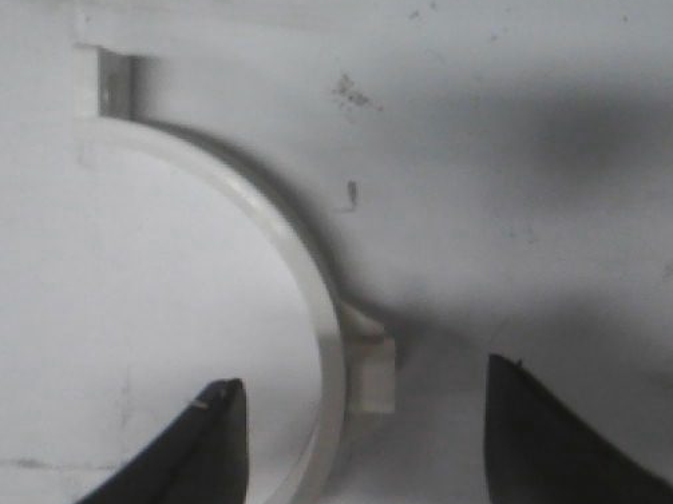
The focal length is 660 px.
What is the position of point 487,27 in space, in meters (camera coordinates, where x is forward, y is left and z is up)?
(0.165, -0.038, 0.057)

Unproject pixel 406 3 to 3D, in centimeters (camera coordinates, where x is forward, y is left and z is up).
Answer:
(16.4, -1.7, 6.2)

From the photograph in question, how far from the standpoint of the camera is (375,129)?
168 mm

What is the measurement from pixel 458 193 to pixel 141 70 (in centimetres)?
8.6

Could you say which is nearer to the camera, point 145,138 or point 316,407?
point 145,138

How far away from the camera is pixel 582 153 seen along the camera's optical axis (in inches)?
6.60

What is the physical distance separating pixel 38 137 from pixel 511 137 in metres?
0.120

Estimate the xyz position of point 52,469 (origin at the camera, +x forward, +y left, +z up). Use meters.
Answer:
(0.180, 0.075, -0.058)

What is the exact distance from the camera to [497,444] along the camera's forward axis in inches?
4.37

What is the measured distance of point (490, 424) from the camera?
12.3 centimetres

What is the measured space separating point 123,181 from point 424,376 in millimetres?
93

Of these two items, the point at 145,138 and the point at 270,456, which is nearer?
the point at 145,138

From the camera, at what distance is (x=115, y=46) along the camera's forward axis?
0.167m

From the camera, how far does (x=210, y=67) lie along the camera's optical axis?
6.57 inches

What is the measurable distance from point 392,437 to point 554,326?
0.052 meters

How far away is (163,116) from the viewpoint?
169 millimetres

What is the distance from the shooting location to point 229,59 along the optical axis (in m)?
0.167

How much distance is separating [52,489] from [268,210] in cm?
9.8

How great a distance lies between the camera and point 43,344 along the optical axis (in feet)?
0.579

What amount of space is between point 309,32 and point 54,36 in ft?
0.208
